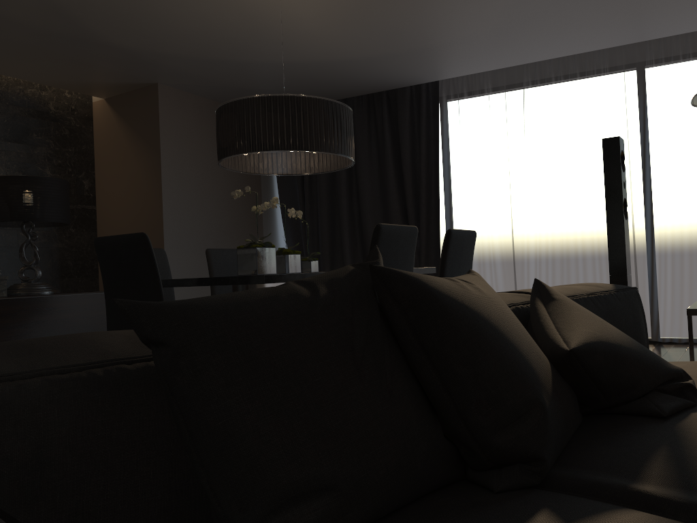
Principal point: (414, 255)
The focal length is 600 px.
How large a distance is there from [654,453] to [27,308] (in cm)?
485

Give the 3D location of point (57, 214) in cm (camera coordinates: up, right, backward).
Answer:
(33, -287, -482)

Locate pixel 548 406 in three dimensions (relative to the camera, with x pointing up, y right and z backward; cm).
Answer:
(-24, 22, -96)

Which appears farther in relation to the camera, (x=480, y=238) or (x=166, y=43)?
(x=480, y=238)

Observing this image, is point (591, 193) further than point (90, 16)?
Yes

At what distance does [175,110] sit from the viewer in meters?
5.45

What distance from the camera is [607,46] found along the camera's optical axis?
4.91 metres

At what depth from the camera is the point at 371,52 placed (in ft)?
15.8

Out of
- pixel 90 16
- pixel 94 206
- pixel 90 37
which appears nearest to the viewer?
pixel 90 16

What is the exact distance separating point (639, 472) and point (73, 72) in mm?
5441

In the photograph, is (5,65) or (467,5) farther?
(5,65)

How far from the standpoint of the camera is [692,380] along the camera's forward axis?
1.29 meters

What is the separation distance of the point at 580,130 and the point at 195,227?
3679mm

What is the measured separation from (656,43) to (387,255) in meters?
3.87

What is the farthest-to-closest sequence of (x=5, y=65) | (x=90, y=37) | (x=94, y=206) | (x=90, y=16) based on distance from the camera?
1. (x=94, y=206)
2. (x=5, y=65)
3. (x=90, y=37)
4. (x=90, y=16)

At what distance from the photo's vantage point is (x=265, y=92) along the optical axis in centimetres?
571

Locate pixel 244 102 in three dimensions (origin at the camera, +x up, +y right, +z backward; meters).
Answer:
(0.82, -0.91, -3.21)

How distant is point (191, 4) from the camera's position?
381 centimetres

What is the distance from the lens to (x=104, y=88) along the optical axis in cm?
539

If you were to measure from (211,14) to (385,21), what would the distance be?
46.0 inches

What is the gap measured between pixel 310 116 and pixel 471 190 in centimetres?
294

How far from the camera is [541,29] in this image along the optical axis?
14.7 feet

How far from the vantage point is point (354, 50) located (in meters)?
4.74
